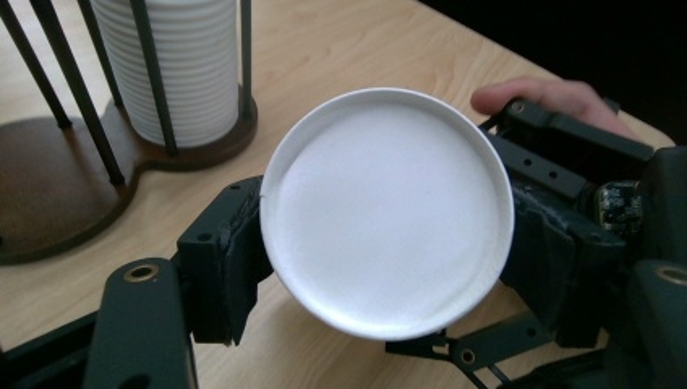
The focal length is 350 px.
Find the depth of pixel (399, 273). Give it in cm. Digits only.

8.1

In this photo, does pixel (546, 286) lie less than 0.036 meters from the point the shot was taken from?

nope

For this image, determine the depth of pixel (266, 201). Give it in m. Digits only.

0.086

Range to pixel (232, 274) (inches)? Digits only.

3.0

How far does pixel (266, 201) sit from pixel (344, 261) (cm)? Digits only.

2.4

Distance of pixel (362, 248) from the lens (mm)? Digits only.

82

